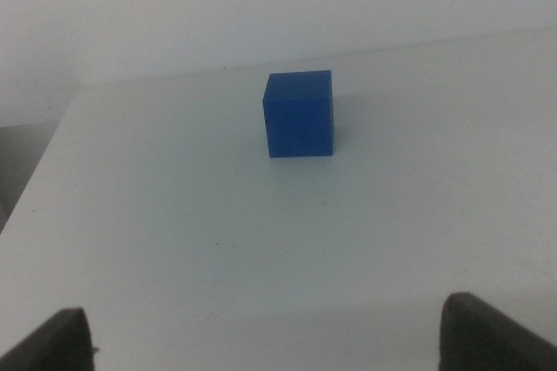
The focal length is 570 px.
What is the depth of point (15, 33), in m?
0.58
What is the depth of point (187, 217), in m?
0.39
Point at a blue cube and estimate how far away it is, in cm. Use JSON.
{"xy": [298, 107], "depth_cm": 40.4}
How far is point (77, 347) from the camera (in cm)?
11.0
